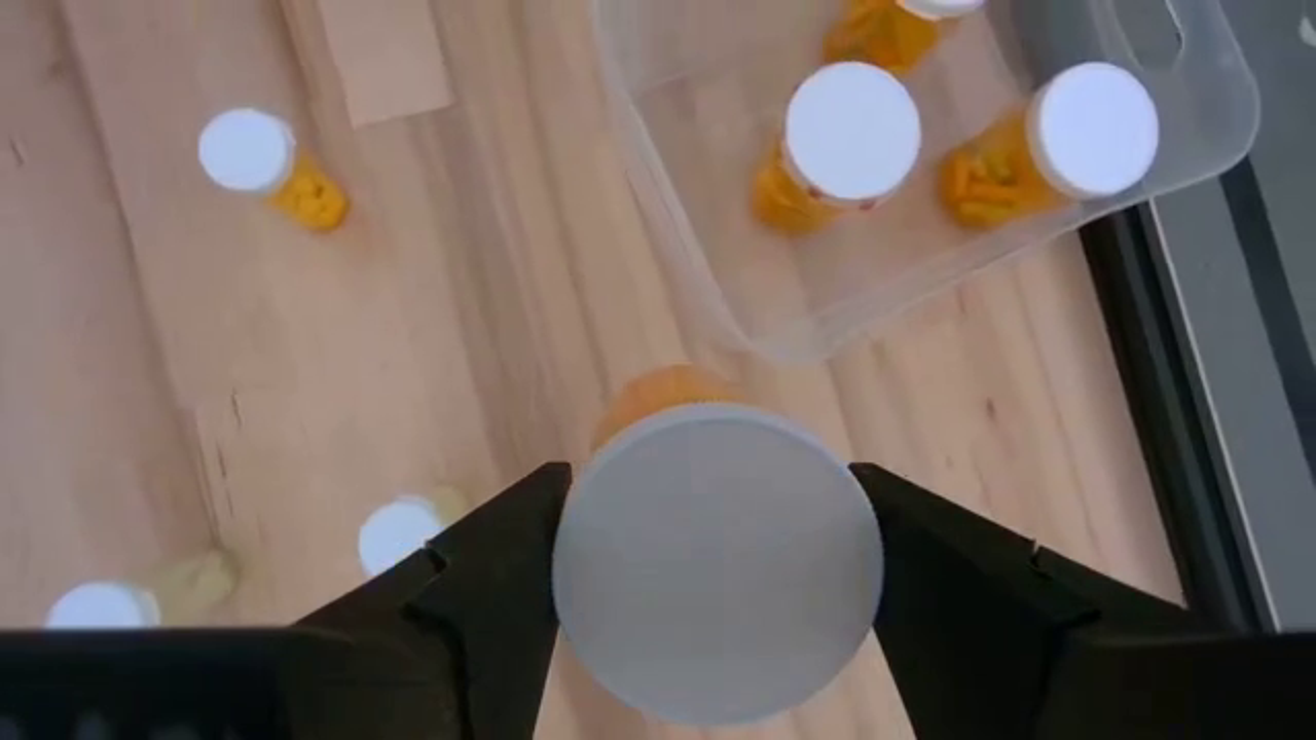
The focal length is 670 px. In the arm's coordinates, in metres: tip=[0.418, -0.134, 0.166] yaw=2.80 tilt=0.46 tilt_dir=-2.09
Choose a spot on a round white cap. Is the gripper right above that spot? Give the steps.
Round white cap: at (720, 545)
Where the gripper would land: (722, 486)
Offset right in the picture ≈ -0.006 m
Offset up in the picture ≈ -0.005 m
Picture right, in the arm's axes = (cos(yaw), sin(yaw)) = (cos(2.80), sin(2.80)) = (-0.942, 0.335)
Picture up, in the arm's axes = (-sin(yaw), cos(yaw)) = (-0.335, -0.942)
Move = offset right × picture right + offset up × picture up = -0.006 × (-0.942, 0.335) + (-0.005) × (-0.335, -0.942) = (0.007, 0.003) m
New position = tip + move = (0.418, -0.134) + (0.007, 0.003) = (0.425, -0.131) m
Length of the move = √(0.007² + 0.003²) = 0.008 m
Lined up (within 0.02 m)? 0.008 < 0.02, so yes
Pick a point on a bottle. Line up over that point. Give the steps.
Bottle: at (1066, 153)
Where the gripper would land: (722, 486)
Offset right in the picture ≈ 0.133 m
Offset up in the picture ≈ 0.104 m
Picture right, in the arm's axes = (cos(yaw), sin(yaw)) = (cos(2.80), sin(2.80)) = (-0.942, 0.335)
Picture up, in the arm's axes = (-sin(yaw), cos(yaw)) = (-0.335, -0.942)
Move = offset right × picture right + offset up × picture up = 0.133 × (-0.942, 0.335) + 0.104 × (-0.335, -0.942) = (-0.160, -0.053) m
New position = tip + move = (0.418, -0.134) + (-0.160, -0.053) = (0.258, -0.187) m
Length of the move = √((-0.160)² + (-0.053)²) = 0.169 m
Lined up before moving (within 0.02 m)? 0.169 ≥ 0.02, so no
